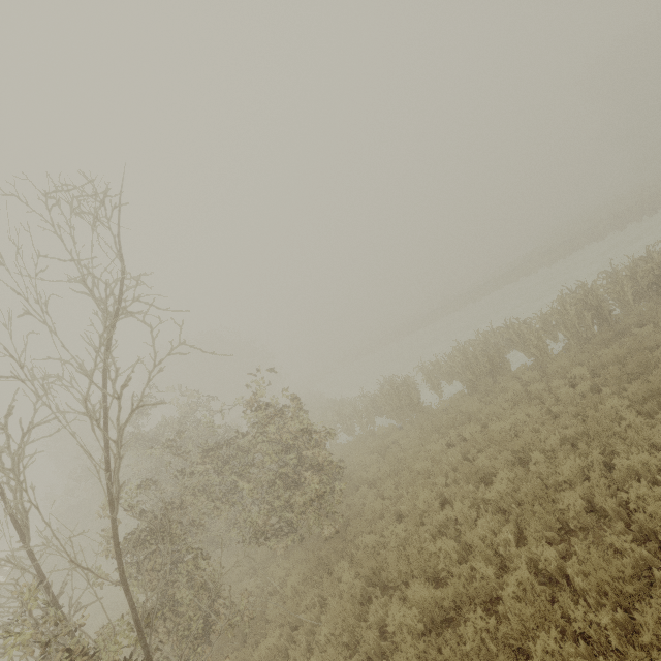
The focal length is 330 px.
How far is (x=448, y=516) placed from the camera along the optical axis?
722cm

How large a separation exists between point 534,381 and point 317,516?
8484mm

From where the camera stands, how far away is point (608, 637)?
431cm

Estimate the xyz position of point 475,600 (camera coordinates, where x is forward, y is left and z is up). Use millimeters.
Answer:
(5504, -2417, -4498)

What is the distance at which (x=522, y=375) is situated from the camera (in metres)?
11.5

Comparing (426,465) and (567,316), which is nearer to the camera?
(426,465)

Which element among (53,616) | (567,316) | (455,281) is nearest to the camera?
(53,616)

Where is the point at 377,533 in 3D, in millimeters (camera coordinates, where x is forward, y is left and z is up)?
(8477, -1205, -5205)

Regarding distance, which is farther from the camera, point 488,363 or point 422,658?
point 488,363

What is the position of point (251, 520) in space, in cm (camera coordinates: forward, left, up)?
(826, 197, -474)

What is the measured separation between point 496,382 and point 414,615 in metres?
9.56

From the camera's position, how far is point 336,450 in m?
16.6

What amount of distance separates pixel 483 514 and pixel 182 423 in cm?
1056

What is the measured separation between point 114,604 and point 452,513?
53.4 ft

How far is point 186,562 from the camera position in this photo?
24.5ft

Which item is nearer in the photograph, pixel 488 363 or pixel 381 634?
pixel 381 634

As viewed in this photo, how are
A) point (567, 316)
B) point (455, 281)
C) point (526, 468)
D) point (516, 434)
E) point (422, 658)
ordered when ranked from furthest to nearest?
1. point (455, 281)
2. point (567, 316)
3. point (516, 434)
4. point (526, 468)
5. point (422, 658)

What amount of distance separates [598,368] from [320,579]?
9.82 meters

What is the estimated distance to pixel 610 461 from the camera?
6.72 meters

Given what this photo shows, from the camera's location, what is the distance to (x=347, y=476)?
13.2 metres
